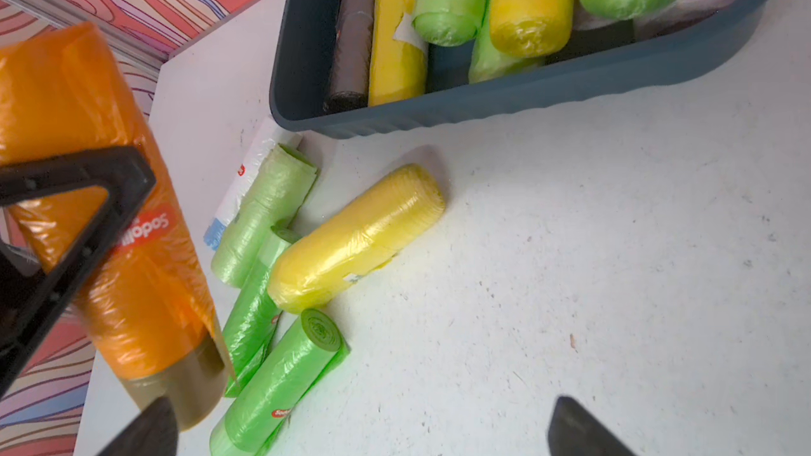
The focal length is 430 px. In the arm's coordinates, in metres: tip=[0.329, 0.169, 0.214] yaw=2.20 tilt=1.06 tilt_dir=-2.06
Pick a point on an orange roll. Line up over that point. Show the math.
Orange roll: at (82, 107)
Where the gripper would land: (588, 406)
Offset right in the image: about -0.078 m
Offset up in the image: about 0.084 m
Image right, in the arm's axes = (cos(yaw), sin(yaw)) = (cos(2.20), sin(2.20)) = (-0.589, 0.808)
Image up, in the arm's axes = (-sin(yaw), cos(yaw)) = (-0.808, -0.589)
Move = offset right * image right + offset up * image up = -0.078 * (-0.589, 0.808) + 0.084 * (-0.808, -0.589) = (-0.022, -0.113) m
Target = tip + move = (0.329, 0.169) + (-0.022, -0.113) = (0.307, 0.056) m
Distance to move = sqrt((-0.022)^2 + (-0.113)^2) = 0.115 m
Lined up already (within 0.02 m)? 0.115 >= 0.02, so no
